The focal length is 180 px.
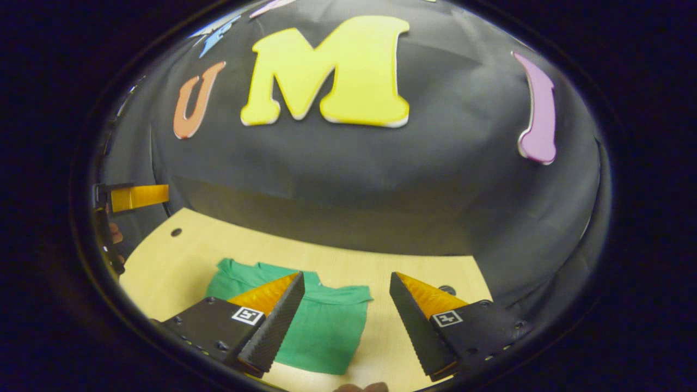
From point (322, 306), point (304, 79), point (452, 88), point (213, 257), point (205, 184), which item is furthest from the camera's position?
point (205, 184)

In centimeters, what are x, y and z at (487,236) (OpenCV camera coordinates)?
(37.4, 11.0, 35.5)

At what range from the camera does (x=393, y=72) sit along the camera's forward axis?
204mm

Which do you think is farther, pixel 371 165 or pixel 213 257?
pixel 213 257

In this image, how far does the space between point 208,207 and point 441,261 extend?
771mm

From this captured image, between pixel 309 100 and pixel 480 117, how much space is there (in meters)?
0.298

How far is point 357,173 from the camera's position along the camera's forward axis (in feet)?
0.998

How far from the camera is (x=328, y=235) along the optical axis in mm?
427

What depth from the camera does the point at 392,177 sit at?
11.62 inches

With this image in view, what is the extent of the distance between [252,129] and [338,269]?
404 mm

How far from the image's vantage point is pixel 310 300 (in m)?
0.291

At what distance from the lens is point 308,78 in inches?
9.13

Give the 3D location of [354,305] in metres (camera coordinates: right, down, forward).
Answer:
(0.009, 0.239, 0.293)

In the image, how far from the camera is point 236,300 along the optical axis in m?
0.075

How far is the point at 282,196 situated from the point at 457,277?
0.494 meters

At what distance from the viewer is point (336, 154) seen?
29.4 cm

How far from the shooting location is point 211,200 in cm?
43.0

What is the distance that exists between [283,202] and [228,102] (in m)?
0.314

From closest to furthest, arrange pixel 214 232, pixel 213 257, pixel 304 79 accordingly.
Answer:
pixel 304 79 < pixel 213 257 < pixel 214 232

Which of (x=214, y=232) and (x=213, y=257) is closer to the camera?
(x=213, y=257)

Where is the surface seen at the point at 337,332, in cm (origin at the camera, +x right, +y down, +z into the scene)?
(-2.1, 26.7, 22.5)

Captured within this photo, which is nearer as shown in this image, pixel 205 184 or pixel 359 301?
pixel 359 301

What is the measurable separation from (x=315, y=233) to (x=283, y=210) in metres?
0.103
